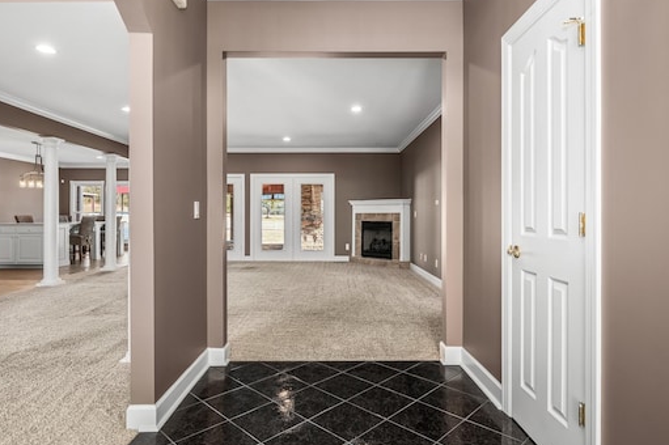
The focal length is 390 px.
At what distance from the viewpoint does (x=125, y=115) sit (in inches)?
236

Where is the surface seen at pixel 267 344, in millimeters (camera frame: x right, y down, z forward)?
(-565, 1027, 3244)

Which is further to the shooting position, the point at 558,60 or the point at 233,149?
the point at 233,149

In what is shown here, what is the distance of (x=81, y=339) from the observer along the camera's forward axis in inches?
132

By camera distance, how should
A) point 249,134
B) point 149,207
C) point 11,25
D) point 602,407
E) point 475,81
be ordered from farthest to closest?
point 249,134 → point 11,25 → point 475,81 → point 149,207 → point 602,407

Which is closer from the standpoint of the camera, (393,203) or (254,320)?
(254,320)

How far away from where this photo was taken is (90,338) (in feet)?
11.1

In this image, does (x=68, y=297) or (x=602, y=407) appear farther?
(x=68, y=297)

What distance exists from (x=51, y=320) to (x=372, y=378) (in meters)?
3.50

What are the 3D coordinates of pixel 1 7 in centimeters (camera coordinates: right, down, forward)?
(-261, -169, 294)

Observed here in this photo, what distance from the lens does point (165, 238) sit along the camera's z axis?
81.8 inches

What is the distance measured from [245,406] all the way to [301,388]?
389mm

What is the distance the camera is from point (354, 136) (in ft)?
25.4

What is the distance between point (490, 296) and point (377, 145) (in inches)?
265

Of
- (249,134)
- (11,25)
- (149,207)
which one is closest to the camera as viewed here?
(149,207)

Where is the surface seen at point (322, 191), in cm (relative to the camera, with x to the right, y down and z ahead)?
(-29, -73, 914)

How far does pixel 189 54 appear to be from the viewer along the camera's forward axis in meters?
2.42

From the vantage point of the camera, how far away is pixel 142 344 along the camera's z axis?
6.35 feet

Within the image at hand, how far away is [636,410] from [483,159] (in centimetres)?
156

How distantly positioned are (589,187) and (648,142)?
0.28 metres

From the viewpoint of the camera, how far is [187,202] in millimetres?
2413

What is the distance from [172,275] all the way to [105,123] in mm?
5664

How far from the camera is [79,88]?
4797 millimetres
